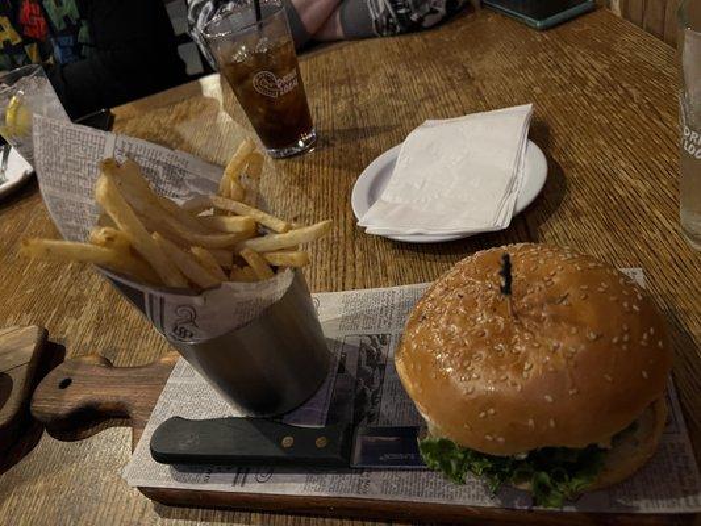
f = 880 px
Operator: Where along the depth axis is the table knife @ <284, 443>, counting from the camera (millimetres)? Number only.
Robot: 470
Operator: Which is more close to camera, pixel <122, 428> or the white ceramic plate @ <387, 166>?
Robot: pixel <122, 428>
Operator: From where this photo was taken, how far away is the burger @ <537, 372> (millimetres)? Number only.
Robot: 408
